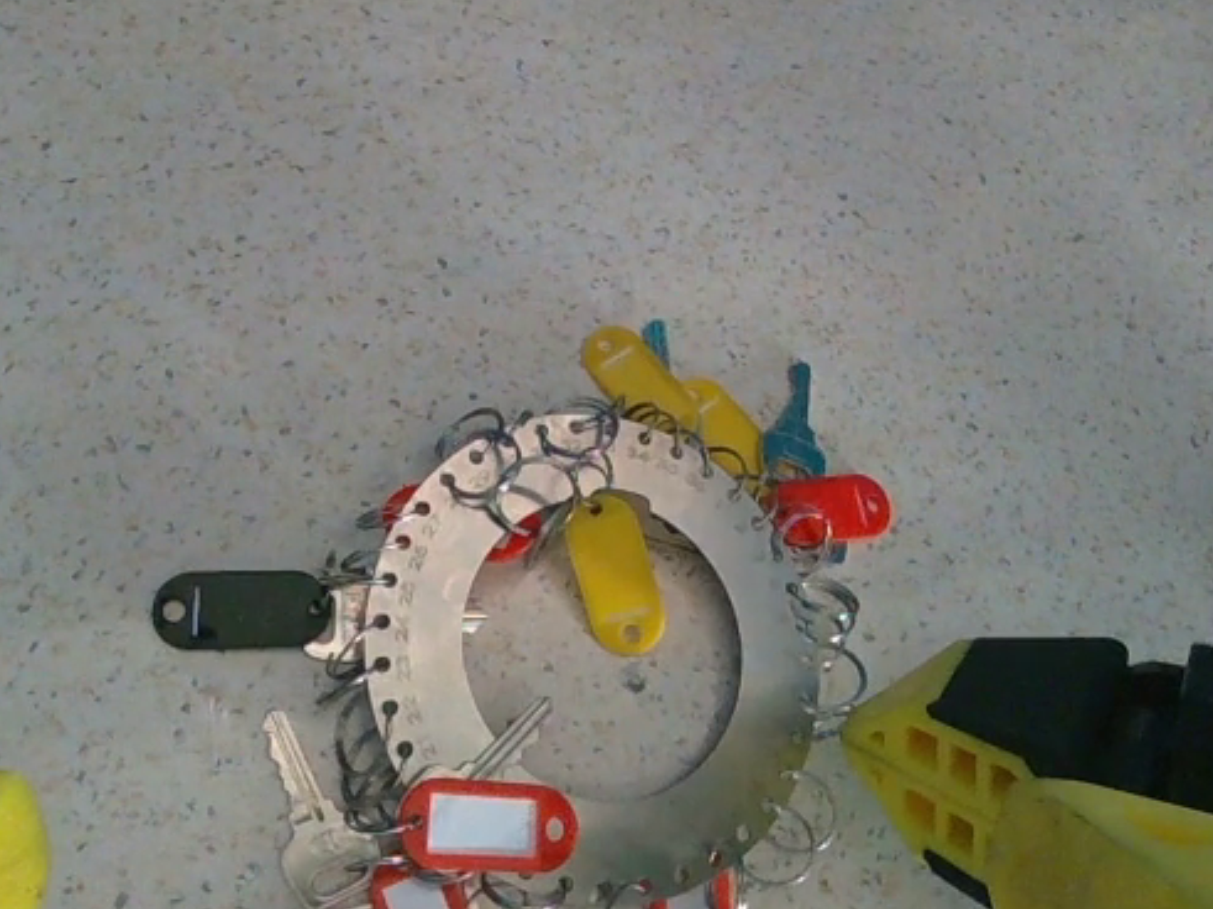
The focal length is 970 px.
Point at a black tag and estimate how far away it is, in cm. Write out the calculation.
Position in the image: (243, 608)
Endpoints: (151, 611), (332, 611)
Apparent size = 332 − 151 = 181 px
Physical size ≈ 5.0 cm
Depth = focal length × physical size ÷ apparent size = 970 × 5.0 ÷ 181 = 26.8 cm
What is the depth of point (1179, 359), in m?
0.39
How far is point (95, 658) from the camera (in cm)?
26.0
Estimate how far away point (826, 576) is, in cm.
31.4
